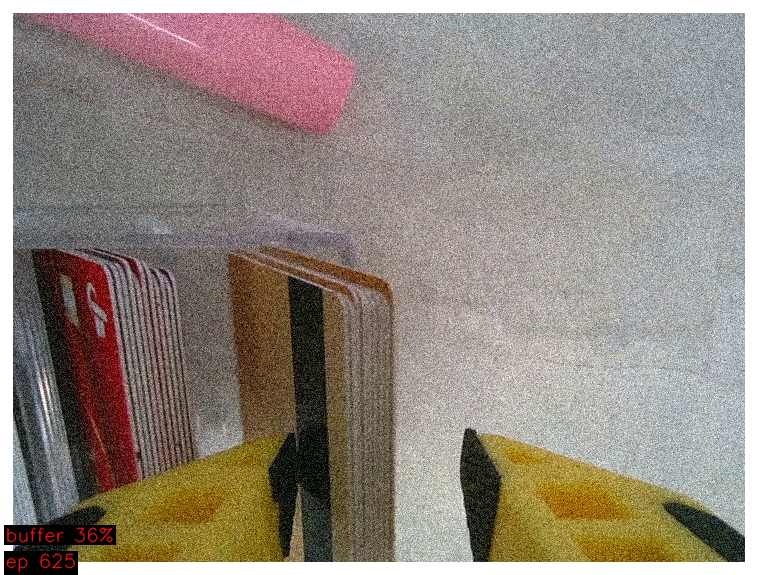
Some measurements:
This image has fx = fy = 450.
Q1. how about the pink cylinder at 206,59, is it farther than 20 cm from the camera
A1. No.

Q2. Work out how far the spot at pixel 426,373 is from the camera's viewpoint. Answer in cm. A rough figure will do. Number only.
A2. 16

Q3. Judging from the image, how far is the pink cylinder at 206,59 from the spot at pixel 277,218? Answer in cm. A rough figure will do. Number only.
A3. 5

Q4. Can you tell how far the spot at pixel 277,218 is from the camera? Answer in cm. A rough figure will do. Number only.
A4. 14

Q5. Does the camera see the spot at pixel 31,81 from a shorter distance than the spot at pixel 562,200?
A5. Yes.

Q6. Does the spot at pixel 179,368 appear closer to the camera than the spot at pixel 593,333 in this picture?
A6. Yes.

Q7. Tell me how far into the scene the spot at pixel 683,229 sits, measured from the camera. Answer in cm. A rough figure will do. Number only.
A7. 17

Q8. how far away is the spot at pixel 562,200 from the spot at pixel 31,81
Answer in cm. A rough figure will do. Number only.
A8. 16

